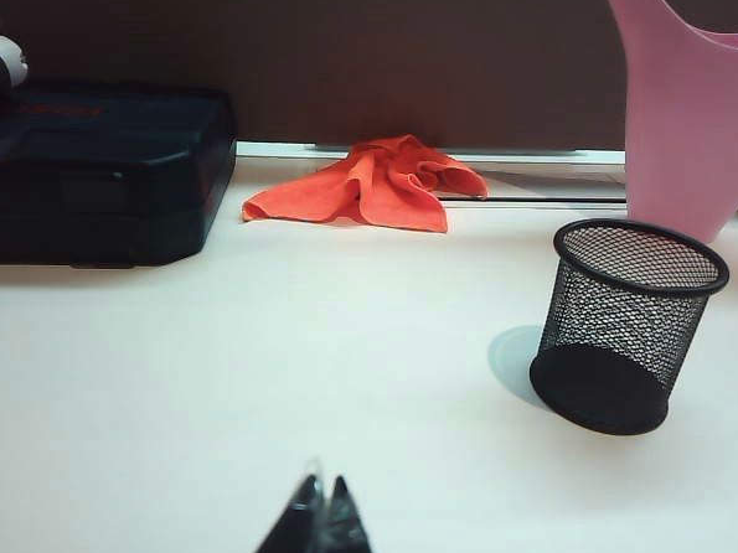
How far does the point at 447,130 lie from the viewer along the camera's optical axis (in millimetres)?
706

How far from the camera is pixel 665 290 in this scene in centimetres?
27.7

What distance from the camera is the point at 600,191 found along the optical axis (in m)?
0.667

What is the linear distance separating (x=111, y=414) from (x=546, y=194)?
51.1 cm

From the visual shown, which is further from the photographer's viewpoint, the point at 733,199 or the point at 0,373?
the point at 733,199

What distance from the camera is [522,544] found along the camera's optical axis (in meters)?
0.262

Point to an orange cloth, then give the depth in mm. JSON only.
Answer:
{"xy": [378, 184], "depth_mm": 618}

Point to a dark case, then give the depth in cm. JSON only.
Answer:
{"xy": [96, 174], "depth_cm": 42.1}

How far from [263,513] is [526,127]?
590 mm

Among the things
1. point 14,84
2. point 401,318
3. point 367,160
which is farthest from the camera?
point 367,160

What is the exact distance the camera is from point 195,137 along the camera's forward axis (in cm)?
48.1

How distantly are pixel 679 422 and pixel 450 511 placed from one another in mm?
160

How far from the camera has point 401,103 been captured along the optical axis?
0.684 m

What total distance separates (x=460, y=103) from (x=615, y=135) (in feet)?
0.693

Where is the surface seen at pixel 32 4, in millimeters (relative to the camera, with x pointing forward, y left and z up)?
(601, 356, 289)

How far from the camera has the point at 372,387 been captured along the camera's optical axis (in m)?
0.350

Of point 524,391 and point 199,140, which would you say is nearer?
point 524,391

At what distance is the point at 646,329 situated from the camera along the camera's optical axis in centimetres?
29.4

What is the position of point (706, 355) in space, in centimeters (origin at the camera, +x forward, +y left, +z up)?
(39.5, -23.7, -5.5)
